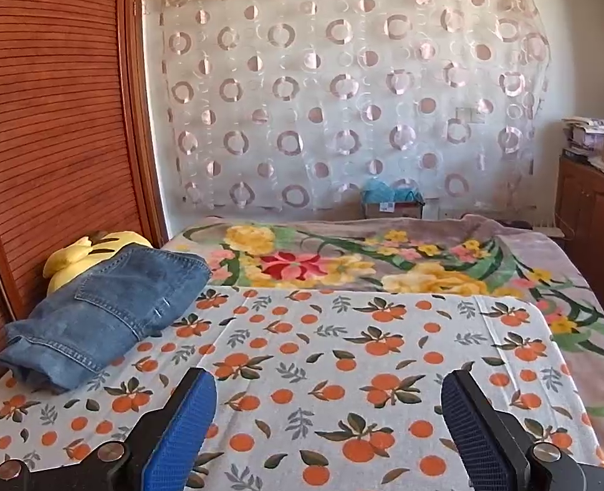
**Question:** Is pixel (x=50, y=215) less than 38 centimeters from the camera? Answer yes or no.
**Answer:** No

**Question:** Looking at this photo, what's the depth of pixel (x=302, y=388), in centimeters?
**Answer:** It's 39.1 centimeters away.

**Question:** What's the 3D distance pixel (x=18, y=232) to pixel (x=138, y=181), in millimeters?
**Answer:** The distance is about 500 millimeters.

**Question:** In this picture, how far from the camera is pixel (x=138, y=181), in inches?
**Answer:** It's 45.8 inches away.

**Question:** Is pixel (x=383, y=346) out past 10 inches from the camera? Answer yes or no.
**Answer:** Yes

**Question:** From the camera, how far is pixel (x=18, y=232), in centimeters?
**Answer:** Roughly 70.8 centimeters.

